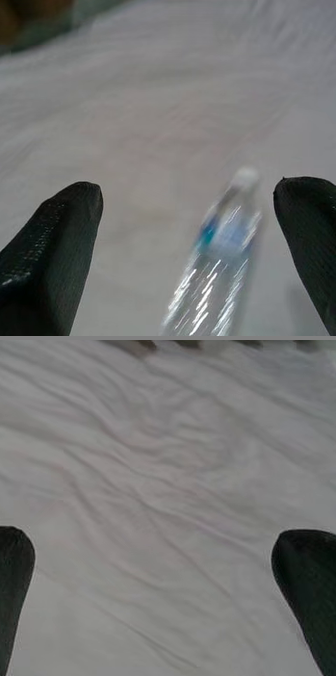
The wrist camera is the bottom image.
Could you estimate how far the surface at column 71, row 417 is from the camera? 68.0 cm
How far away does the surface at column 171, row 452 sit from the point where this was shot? 64.4 cm
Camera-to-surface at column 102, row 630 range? 38.0 cm
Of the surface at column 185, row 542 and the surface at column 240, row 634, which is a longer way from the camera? the surface at column 185, row 542
